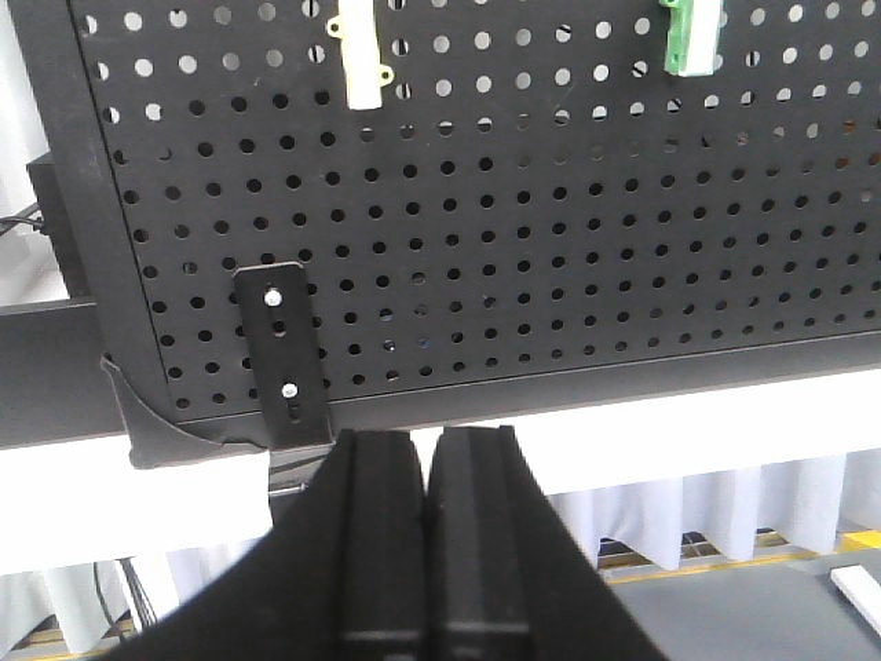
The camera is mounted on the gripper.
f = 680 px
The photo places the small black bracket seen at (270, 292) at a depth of twenty-nine centimetres.
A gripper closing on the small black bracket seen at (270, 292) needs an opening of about three centimetres.
